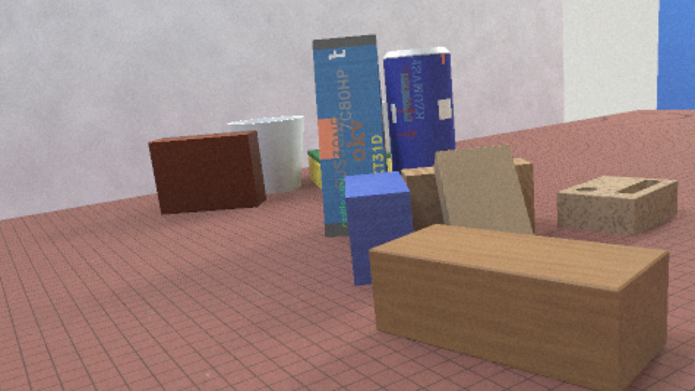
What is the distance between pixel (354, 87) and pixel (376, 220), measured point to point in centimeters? 17
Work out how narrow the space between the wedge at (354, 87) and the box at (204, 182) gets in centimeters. 13
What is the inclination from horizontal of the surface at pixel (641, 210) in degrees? 90
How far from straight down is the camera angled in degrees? 79
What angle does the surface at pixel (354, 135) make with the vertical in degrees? 16
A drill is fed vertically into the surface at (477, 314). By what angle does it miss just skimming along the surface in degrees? 0
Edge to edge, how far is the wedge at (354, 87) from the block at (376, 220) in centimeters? 4
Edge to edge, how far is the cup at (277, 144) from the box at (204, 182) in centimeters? 2
